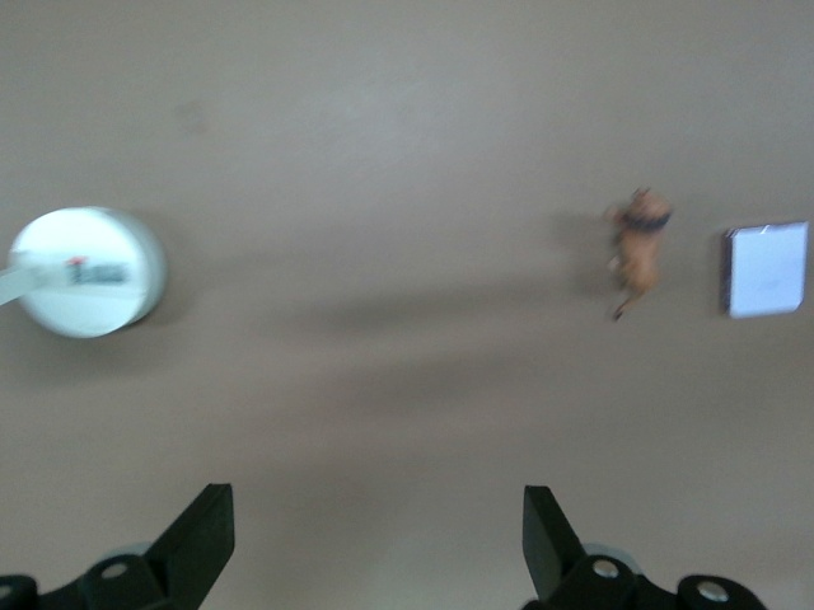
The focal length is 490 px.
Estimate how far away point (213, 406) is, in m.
0.51
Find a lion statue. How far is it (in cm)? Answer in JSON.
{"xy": [640, 248], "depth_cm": 45.1}
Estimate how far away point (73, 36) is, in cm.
43.5
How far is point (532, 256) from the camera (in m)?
0.49
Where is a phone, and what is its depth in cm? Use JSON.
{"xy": [766, 268], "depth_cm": 49.1}
